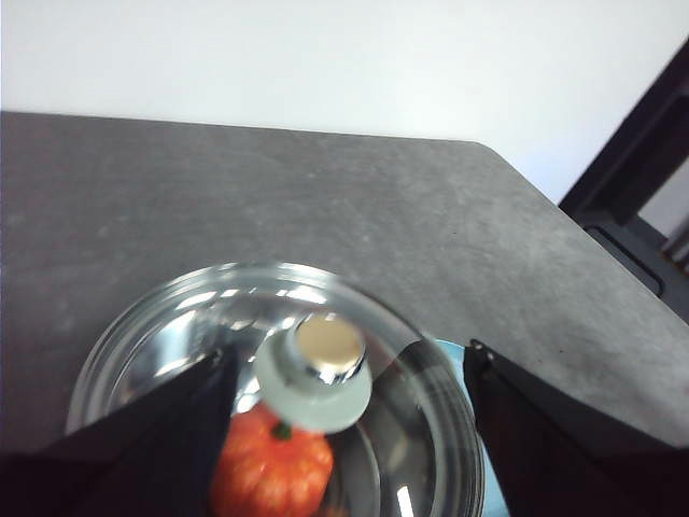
Input: What is the distance between the pumpkin located at x=270, y=475 and the spot at pixel x=631, y=83, measured point to point in inches? Tell me briefly.
Output: About 52.9 inches, straight-line.
Input: If I'm looking through this camera, how far away is the pumpkin located at x=270, y=475 in inches? Answer in a sentence.
Output: I'd estimate 11.5 inches.
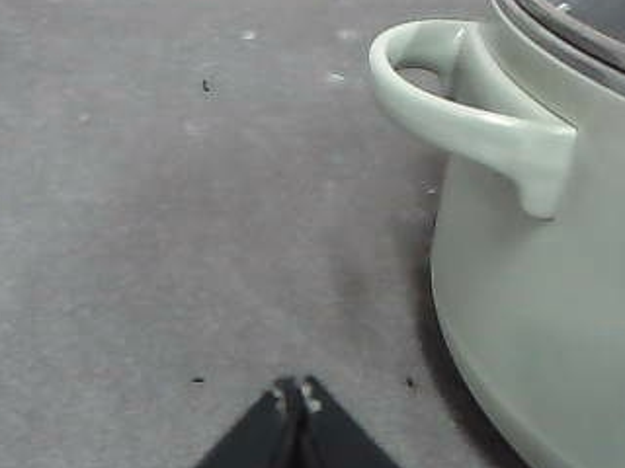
Input: What is the distance between the spot at pixel x=51, y=344 and the spot at pixel x=28, y=246, measured point to point in inches? Tell me briefly.
Output: About 2.6 inches, straight-line.
Input: If I'm looking through this camera, how far away is the spot at pixel x=354, y=129 in inches? Answer in a sentence.
Output: I'd estimate 18.3 inches.
